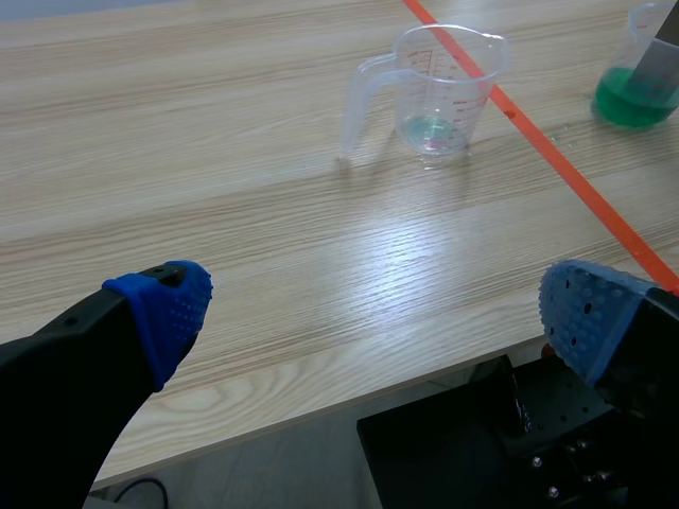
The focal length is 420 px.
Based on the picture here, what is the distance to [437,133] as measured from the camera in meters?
0.370

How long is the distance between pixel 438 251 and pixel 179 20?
1.543ft

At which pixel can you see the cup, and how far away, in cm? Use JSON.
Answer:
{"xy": [439, 91], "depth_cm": 32.9}

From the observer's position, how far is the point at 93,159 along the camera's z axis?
38.6 cm

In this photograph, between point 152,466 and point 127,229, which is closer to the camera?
point 152,466

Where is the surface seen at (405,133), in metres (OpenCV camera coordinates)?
(0.059, -0.122, 0.393)

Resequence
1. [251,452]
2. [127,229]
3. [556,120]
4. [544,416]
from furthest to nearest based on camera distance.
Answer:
[251,452] → [544,416] → [556,120] → [127,229]

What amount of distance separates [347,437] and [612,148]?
739 mm

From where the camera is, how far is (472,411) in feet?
1.566

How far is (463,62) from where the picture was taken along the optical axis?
0.378 metres

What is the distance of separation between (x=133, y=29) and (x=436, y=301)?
0.517 m

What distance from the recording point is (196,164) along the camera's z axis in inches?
15.12

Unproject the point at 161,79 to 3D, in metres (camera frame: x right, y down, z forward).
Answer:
(-0.202, -0.205, 0.462)

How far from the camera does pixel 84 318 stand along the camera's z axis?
7.7 cm

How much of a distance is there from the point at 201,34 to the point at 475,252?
44.1 centimetres

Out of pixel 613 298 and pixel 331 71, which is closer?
pixel 613 298

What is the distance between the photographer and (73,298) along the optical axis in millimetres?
302

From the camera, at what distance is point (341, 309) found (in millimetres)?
301
